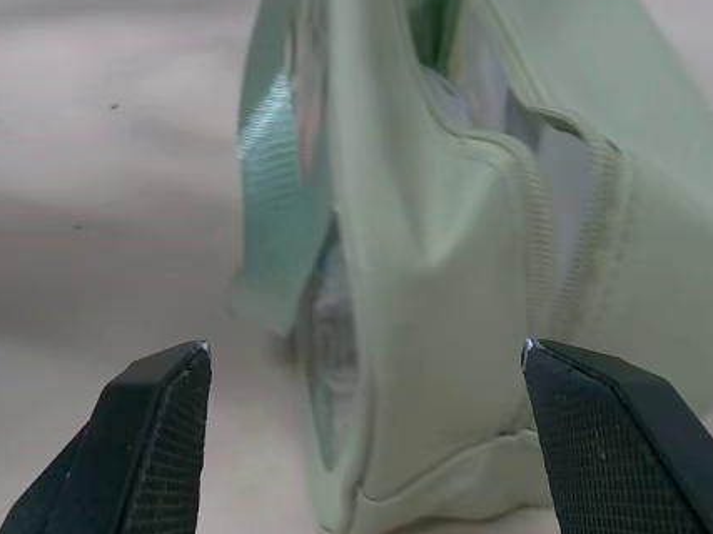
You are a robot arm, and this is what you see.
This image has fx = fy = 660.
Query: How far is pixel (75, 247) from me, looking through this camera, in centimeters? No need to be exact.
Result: About 29cm.
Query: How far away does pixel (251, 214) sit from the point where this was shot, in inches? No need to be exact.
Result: Maybe 9in.
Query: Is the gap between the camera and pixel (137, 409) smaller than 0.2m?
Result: Yes.
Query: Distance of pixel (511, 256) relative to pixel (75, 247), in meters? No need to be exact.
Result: ~0.22m
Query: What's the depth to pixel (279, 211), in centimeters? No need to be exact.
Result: Estimated at 21cm.
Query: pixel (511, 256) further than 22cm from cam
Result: No.
